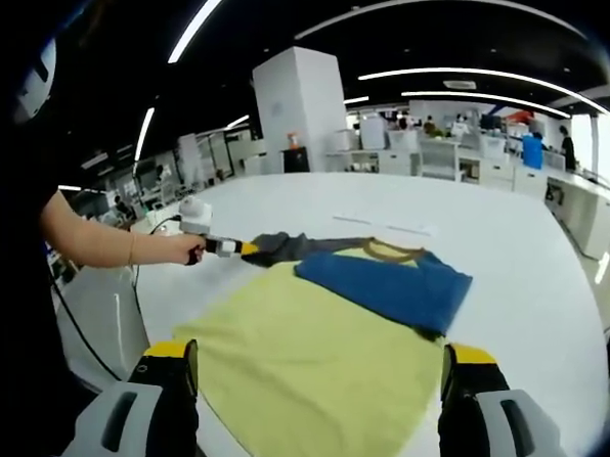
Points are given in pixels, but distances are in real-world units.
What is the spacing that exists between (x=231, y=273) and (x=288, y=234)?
0.599 feet

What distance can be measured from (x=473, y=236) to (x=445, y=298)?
0.830 ft

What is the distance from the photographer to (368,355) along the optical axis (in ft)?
0.715

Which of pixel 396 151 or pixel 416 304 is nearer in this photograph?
pixel 416 304

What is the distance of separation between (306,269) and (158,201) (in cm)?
501.6

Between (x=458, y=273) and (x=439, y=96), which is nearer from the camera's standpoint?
(x=458, y=273)

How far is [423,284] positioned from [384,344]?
12.5 centimetres

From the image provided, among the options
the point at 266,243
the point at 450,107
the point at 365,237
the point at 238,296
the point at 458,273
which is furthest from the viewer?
the point at 450,107

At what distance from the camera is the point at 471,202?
57.9 cm

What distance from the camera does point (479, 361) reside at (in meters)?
0.060

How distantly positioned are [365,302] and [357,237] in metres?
0.210

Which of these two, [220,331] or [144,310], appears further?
[144,310]

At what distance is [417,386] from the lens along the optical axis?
161 mm

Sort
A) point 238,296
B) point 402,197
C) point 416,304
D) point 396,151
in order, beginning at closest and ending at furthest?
point 416,304 < point 238,296 < point 402,197 < point 396,151

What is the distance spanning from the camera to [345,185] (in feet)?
3.236

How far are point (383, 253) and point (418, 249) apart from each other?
0.241 ft

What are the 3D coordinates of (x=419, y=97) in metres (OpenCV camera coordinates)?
(3.421, -4.142, 5.139)

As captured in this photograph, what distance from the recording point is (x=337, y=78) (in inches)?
118.40

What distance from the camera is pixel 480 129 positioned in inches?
153.47

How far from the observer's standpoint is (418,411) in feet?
0.440

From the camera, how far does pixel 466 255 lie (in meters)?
0.348

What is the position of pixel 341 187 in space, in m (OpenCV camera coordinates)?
(0.162, -0.185, 0.954)

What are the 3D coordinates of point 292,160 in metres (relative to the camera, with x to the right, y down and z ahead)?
(-0.177, -0.929, 2.836)
